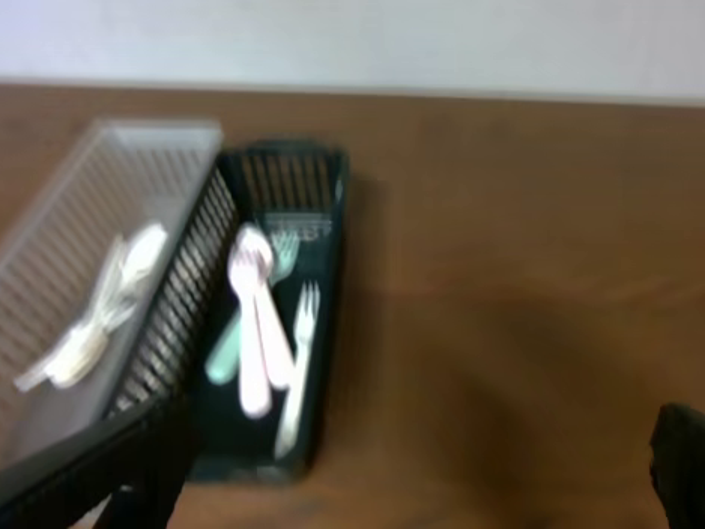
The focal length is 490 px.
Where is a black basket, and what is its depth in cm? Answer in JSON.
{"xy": [277, 182], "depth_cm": 47.4}
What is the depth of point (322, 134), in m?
0.614
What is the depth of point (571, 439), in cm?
36.6
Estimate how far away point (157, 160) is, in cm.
47.7
